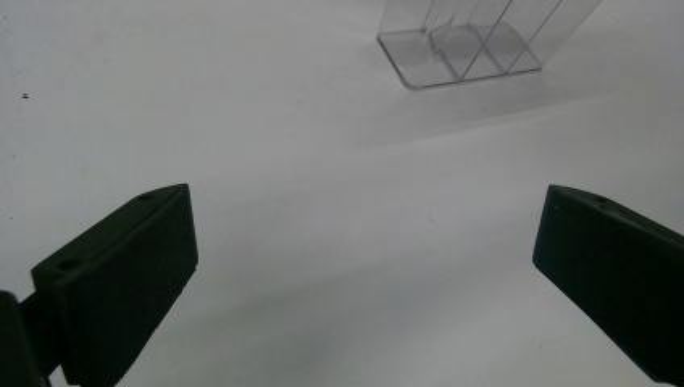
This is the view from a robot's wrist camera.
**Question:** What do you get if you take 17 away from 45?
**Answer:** Taking 17 away from 45 leaves 28.

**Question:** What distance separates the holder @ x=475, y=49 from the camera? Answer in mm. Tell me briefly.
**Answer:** 225 mm, roughly.

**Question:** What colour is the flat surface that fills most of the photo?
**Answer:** White or light grey

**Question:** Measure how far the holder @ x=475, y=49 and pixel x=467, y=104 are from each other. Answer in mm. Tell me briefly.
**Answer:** Roughly 36 mm in a straight line.

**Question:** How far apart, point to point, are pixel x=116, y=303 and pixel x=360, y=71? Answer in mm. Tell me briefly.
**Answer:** About 212 mm apart.

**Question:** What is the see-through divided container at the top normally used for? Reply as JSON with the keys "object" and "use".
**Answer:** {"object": "clear divided container", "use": "holding and sorting small items"}

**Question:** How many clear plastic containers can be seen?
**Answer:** Just one

